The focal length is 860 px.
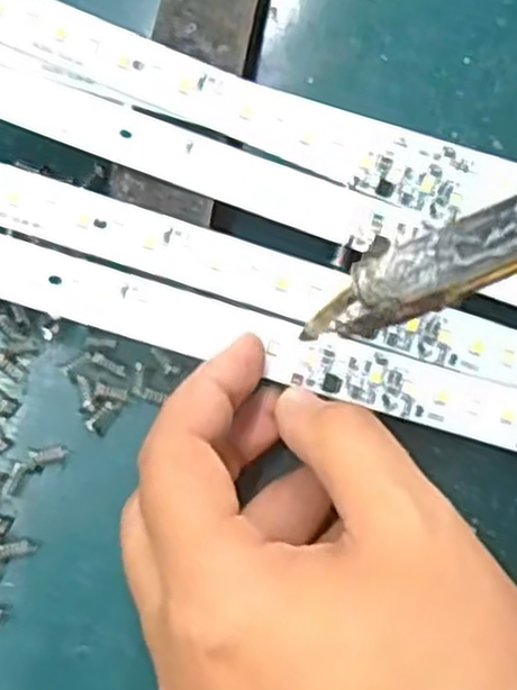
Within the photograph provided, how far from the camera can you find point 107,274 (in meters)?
0.25

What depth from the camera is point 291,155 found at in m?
0.26

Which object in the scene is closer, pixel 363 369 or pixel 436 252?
pixel 436 252

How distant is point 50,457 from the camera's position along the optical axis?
0.26 m

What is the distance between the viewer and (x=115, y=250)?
0.25m

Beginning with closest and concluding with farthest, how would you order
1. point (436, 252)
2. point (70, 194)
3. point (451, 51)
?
1. point (436, 252)
2. point (70, 194)
3. point (451, 51)

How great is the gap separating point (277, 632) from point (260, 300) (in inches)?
4.03

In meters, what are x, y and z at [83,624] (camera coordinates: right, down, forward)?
(-0.049, 0.077, 0.251)

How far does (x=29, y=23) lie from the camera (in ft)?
0.81

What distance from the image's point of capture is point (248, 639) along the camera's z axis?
0.18m

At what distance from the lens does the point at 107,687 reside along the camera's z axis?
0.810 feet

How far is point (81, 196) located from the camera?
244 mm

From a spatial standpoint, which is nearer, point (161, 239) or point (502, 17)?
point (161, 239)

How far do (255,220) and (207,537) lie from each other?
10.5cm

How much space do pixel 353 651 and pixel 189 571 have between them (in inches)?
1.44

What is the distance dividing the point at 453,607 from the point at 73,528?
0.390 ft

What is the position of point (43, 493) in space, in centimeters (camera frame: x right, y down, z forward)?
(-6.3, 4.3, 25.7)

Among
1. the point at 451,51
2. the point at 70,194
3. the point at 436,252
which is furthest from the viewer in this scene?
the point at 451,51

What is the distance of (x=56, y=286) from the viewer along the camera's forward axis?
0.803 feet

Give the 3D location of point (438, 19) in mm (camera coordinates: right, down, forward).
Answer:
(63, -114, 292)

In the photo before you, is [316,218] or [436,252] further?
[316,218]

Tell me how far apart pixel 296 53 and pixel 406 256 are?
12.4cm

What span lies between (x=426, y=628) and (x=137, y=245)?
12.9cm
